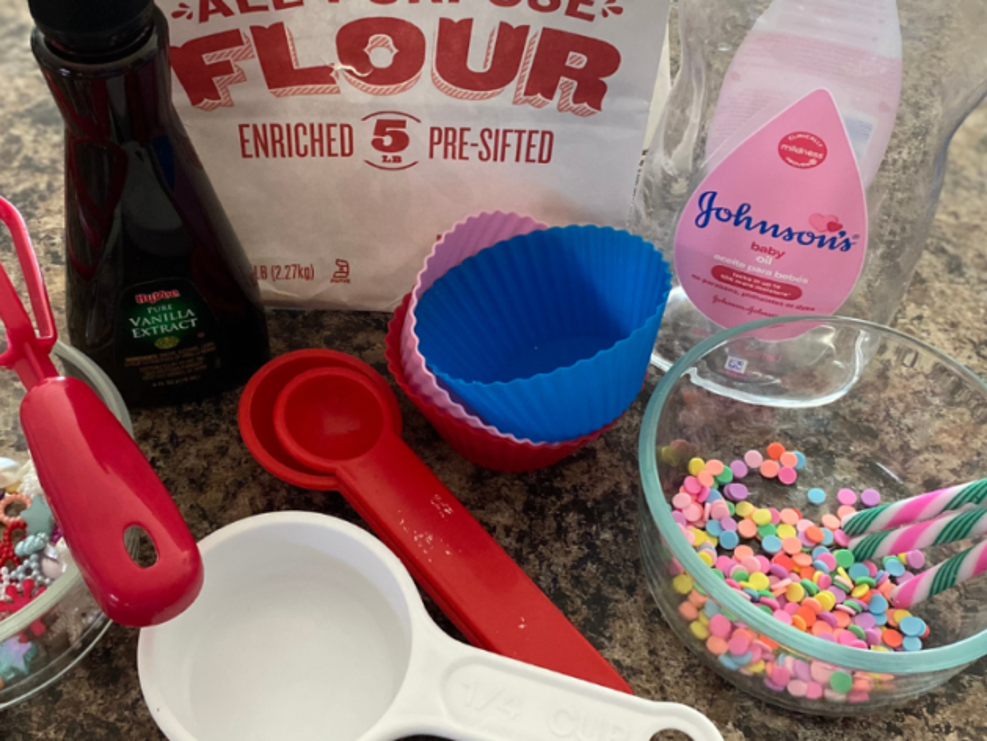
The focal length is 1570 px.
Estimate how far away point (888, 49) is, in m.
0.391
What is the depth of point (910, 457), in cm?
41.1
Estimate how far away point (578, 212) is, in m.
0.427
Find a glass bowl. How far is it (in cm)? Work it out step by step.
Position in the image: (838, 449)
Opposite edges: (711, 336), (961, 667)
Span in pixels = √((961 - 711)² + (667 - 336)²) = 415 px
Real span ≈ 10.7 cm
Depth = focal length × real span / span in pixels = 1570 × 10.7 / 415 = 40.5 cm
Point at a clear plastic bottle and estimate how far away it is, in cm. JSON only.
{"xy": [843, 33], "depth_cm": 39.1}
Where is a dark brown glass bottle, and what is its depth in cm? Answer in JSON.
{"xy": [135, 184], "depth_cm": 37.1}
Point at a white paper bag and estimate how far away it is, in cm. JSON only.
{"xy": [400, 2], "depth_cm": 38.2}
